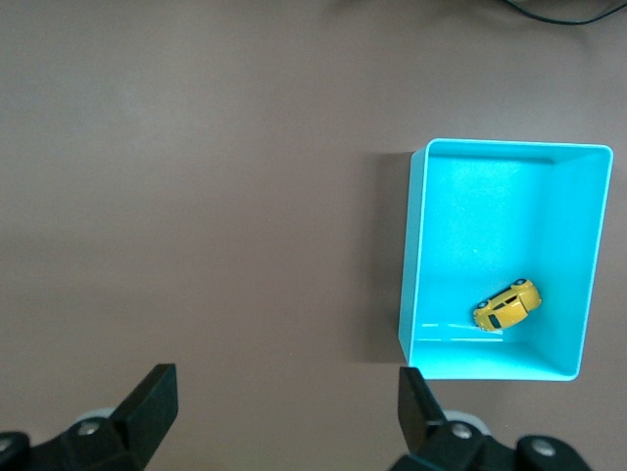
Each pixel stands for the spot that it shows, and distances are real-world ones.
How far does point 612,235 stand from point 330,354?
48.8 cm

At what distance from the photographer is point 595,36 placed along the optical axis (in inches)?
21.61

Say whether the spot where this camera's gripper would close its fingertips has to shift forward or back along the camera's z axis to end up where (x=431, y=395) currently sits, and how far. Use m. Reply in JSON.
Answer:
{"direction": "back", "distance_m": 0.039}

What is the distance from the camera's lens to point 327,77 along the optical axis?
1.802 ft

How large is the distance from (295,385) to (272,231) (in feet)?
0.85

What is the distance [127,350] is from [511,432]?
65.8 cm

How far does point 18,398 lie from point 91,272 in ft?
0.83

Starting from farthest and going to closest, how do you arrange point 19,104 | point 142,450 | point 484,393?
point 484,393
point 19,104
point 142,450

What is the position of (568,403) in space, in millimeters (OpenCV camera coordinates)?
(430, 283, 638)

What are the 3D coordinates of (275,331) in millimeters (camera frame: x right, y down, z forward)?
(-64, 151, 608)

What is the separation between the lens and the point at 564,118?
566mm

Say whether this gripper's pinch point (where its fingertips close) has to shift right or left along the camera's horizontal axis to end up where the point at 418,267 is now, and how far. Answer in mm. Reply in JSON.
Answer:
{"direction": "right", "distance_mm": 138}

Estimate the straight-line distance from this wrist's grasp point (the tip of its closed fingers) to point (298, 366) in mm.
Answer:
479

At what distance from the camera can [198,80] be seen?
0.55m

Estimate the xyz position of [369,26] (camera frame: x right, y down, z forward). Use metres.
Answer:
(0.077, -0.302, 0.540)

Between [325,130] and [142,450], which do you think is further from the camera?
[325,130]

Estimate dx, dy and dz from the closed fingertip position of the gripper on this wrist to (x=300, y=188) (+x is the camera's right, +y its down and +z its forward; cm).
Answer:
(-1.3, -13.2, 41.0)

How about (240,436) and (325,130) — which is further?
(240,436)

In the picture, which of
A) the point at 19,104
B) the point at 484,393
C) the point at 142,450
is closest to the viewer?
the point at 142,450

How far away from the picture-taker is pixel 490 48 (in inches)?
21.58

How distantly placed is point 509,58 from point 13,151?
74.4cm

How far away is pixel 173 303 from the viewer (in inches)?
23.48

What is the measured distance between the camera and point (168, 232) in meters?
0.58

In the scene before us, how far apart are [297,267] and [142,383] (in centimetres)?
46.2

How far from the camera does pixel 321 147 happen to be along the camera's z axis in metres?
0.56

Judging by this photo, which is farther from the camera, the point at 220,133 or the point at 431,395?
the point at 220,133

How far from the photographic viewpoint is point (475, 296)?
603 mm
